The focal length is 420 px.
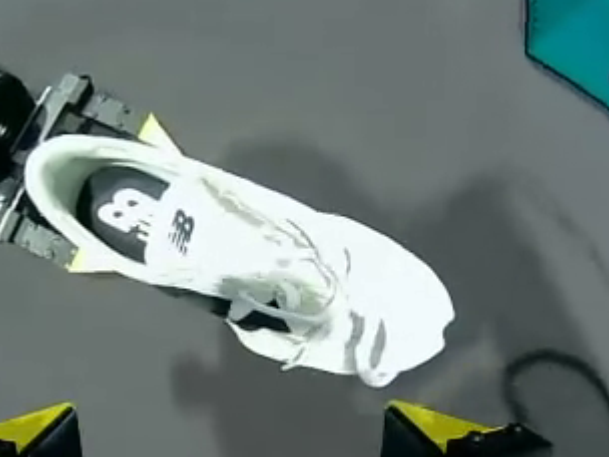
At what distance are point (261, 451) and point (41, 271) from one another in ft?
0.770

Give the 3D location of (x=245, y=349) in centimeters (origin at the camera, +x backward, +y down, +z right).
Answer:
(-30.9, 9.1, -4.3)

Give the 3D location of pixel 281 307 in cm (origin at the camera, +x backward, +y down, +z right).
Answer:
(-23.6, 4.4, -1.3)

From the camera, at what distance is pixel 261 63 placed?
0.334 meters

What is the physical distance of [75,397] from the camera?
29.2cm

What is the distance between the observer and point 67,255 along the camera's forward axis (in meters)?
0.257

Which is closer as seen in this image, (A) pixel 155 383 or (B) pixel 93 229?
(B) pixel 93 229

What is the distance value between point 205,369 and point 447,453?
255 mm

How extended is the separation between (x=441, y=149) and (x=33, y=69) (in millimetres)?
373

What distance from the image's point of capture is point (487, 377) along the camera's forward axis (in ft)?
1.056

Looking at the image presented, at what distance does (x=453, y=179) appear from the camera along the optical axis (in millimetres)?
337

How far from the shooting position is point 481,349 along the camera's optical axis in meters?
0.324

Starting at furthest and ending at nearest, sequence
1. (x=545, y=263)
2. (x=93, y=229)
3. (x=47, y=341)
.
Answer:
1. (x=545, y=263)
2. (x=47, y=341)
3. (x=93, y=229)

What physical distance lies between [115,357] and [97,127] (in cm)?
18.1

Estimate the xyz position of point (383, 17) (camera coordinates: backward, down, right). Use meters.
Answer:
(-0.349, -0.191, 0.078)

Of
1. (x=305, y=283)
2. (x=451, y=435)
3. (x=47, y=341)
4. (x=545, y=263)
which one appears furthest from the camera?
(x=545, y=263)

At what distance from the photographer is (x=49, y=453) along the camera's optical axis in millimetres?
71

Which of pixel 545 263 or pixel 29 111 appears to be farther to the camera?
pixel 545 263

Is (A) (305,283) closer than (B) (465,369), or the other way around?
(A) (305,283)

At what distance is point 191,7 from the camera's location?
33.6 cm

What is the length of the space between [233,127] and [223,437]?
0.807 feet

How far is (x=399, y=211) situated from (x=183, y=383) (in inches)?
8.48

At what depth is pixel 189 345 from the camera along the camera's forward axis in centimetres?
30.5
